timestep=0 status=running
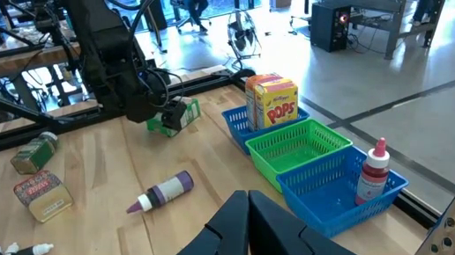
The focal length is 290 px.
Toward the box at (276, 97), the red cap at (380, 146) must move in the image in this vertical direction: up.
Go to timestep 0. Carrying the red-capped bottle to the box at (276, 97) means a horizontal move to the left in the frame.
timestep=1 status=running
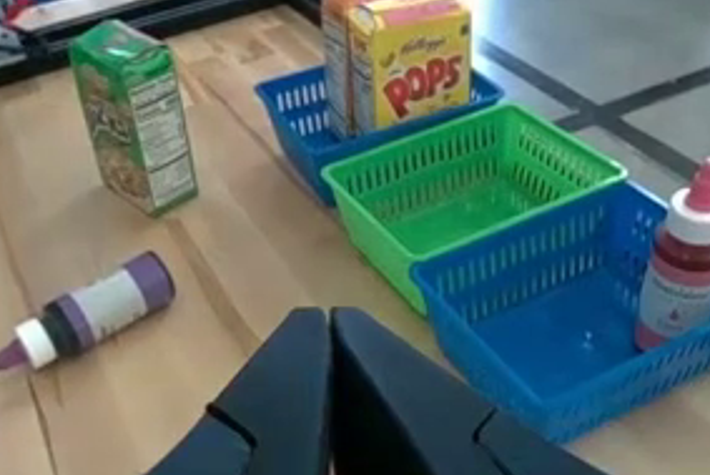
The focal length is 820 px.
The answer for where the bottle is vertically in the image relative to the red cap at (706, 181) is down.
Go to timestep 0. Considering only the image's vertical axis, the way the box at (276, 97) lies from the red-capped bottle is up.
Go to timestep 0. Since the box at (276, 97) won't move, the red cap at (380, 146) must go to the left in the image to meet it.
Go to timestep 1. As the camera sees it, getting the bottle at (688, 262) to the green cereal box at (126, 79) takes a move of 29.3 cm to the left, 11.0 cm up and 13.8 cm forward.
